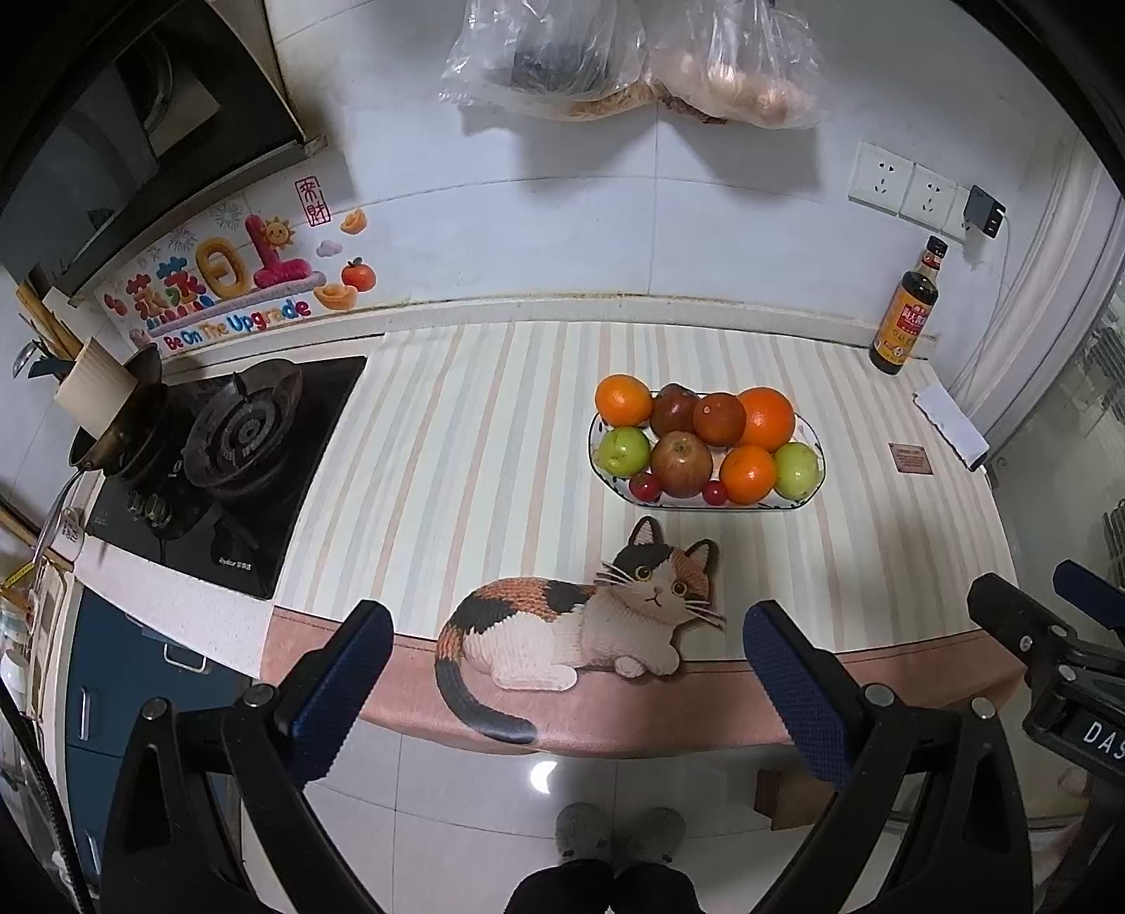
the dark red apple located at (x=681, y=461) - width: 5.9 centimeters
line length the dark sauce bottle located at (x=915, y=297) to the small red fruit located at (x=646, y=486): 50.3 centimeters
